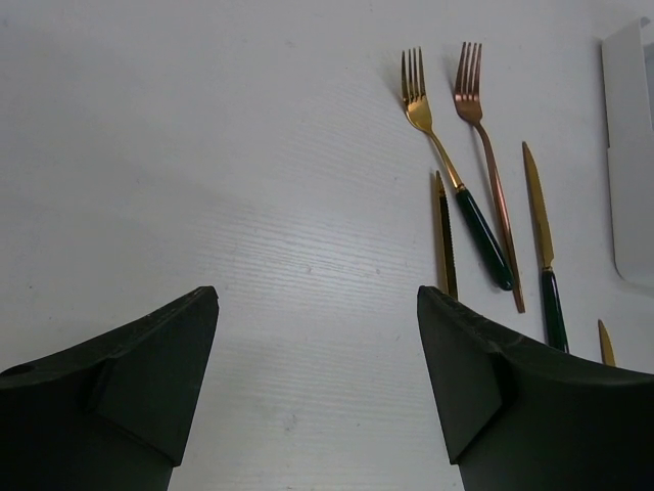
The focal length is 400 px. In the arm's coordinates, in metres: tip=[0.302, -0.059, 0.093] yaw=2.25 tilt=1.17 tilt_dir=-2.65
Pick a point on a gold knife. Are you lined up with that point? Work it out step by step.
Gold knife: at (539, 215)
Spot straight below the gripper: (258, 313)
Error right in the picture ~ 0.234 m
Error up in the picture ~ 0.089 m
Picture right, in the arm's axes = (cos(yaw), sin(yaw)) = (cos(2.25), sin(2.25)) = (-0.628, 0.778)
Picture up, in the arm's axes = (-sin(yaw), cos(yaw)) = (-0.778, -0.628)
Move = error right * picture right + error up * picture up = 0.234 * (-0.628, 0.778) + 0.089 * (-0.778, -0.628) = (-0.216, 0.126) m
Goal = tip + move = (0.302, -0.059) + (-0.216, 0.126) = (0.086, 0.067) m
Distance to move = sqrt((-0.216)**2 + 0.126**2) = 0.250 m
Lined up (within 0.02 m)? 0.250 >= 0.02, so no
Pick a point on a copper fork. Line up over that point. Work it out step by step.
Copper fork: at (475, 123)
Spot straight below the gripper: (258, 313)
Error right in the picture ~ 0.170 m
Error up in the picture ~ 0.157 m
Picture right, in the arm's axes = (cos(yaw), sin(yaw)) = (cos(2.25), sin(2.25)) = (-0.628, 0.778)
Picture up, in the arm's axes = (-sin(yaw), cos(yaw)) = (-0.778, -0.628)
Move = error right * picture right + error up * picture up = 0.170 * (-0.628, 0.778) + 0.157 * (-0.778, -0.628) = (-0.229, 0.034) m
Goal = tip + move = (0.302, -0.059) + (-0.229, 0.034) = (0.073, -0.025) m
Distance to move = sqrt((-0.229)**2 + 0.034**2) = 0.232 m
Lined up already (within 0.02 m)? 0.232 >= 0.02, so no
